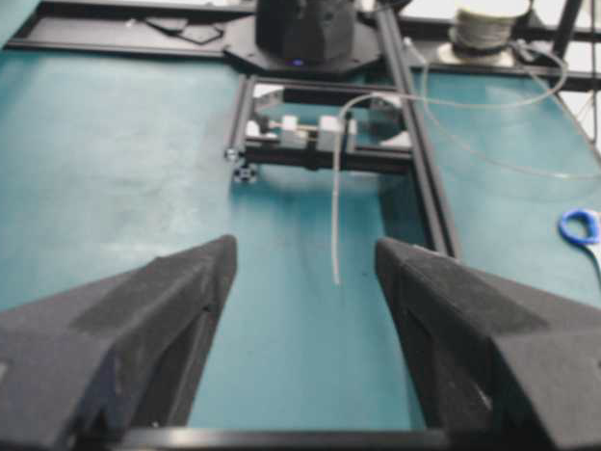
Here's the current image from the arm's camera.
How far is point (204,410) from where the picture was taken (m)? Roughly 0.366 m.
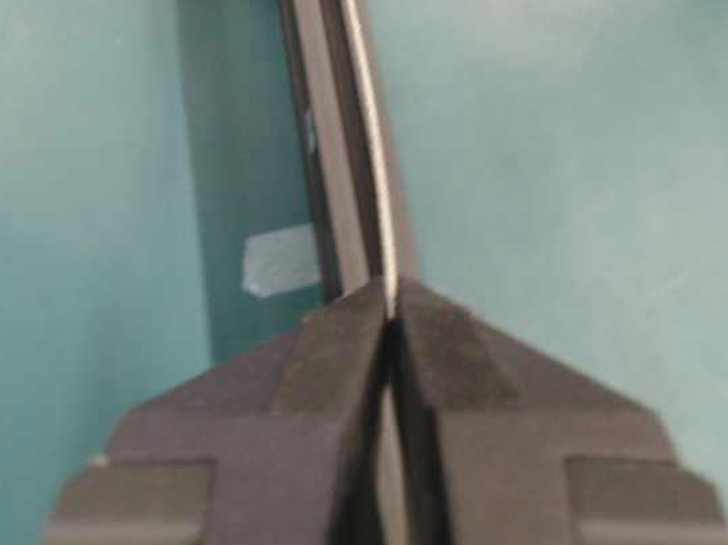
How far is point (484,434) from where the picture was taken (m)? Roughly 0.083 m.
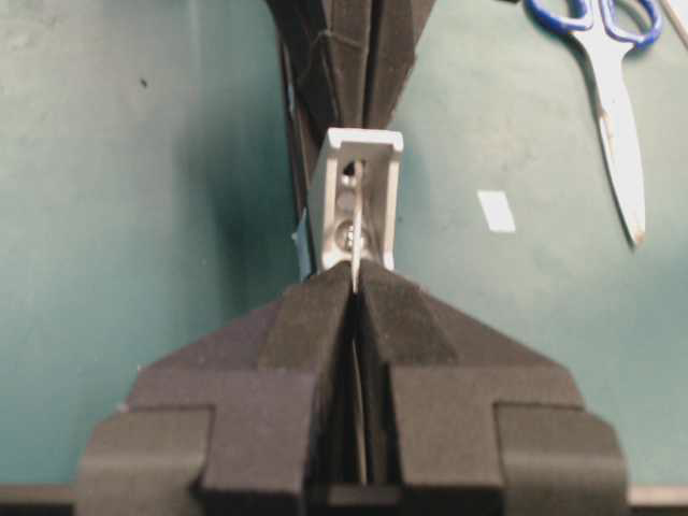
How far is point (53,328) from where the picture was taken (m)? Roughly 0.188 m.
